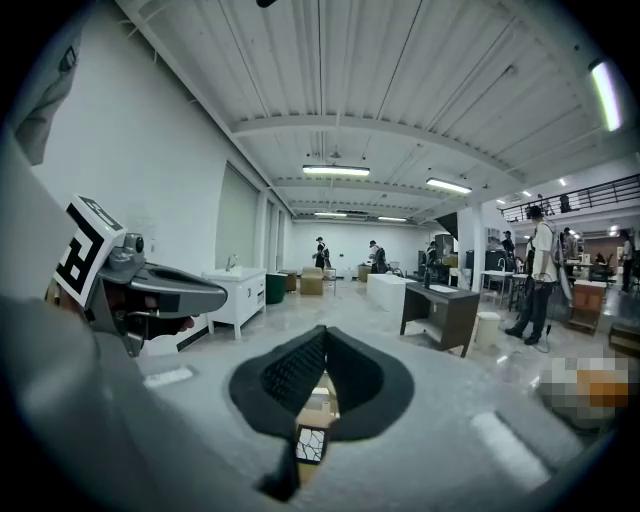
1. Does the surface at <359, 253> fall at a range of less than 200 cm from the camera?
No.
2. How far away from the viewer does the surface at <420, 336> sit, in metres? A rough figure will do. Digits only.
1.78
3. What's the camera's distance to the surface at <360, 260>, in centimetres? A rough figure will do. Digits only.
526
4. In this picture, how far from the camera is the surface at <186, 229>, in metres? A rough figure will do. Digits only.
1.35
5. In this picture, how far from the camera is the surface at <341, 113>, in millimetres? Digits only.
1555
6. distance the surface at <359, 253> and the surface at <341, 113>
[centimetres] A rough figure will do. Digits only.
426
